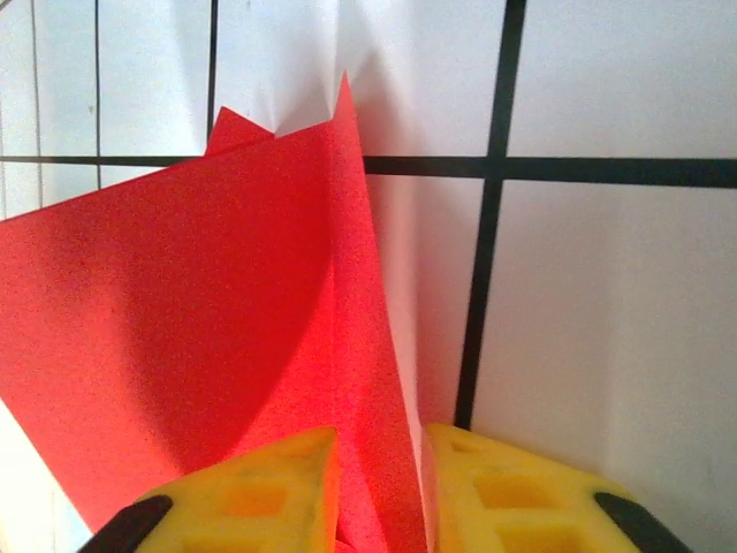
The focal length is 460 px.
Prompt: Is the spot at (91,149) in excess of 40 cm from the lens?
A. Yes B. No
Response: B

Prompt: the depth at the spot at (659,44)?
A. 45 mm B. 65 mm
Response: B

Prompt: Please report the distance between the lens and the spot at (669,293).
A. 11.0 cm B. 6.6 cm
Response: B

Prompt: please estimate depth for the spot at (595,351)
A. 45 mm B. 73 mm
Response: B

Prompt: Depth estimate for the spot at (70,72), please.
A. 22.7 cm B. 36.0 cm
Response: A

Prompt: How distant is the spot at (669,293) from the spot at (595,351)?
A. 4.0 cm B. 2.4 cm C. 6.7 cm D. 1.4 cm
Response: D

